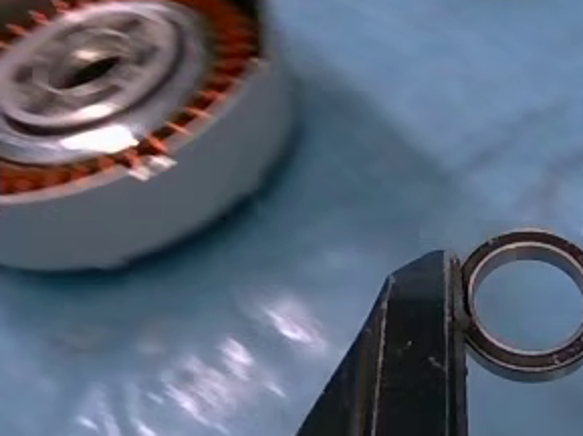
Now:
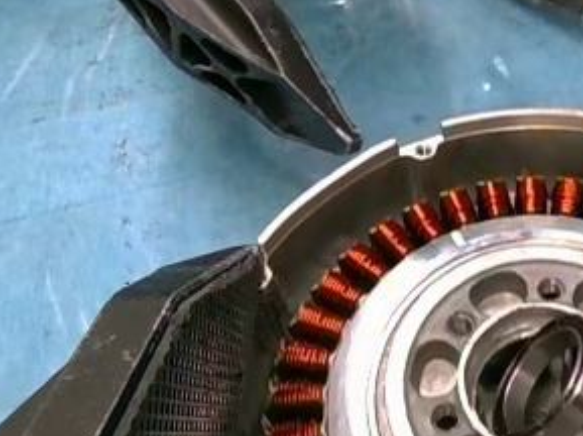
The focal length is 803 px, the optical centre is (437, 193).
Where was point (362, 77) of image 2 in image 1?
hidden
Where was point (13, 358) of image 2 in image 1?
out of view
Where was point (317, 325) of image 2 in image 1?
out of view
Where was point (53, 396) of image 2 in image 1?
on the gripper
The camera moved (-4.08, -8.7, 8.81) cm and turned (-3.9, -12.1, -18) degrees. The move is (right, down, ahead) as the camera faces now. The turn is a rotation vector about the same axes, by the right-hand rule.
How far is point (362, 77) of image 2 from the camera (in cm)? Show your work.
In image 1: hidden, so can't triangulate
Depth ≈ 18.5 cm
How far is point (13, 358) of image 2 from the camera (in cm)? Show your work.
In image 1: out of view, so can't triangulate
Depth ≈ 14.8 cm
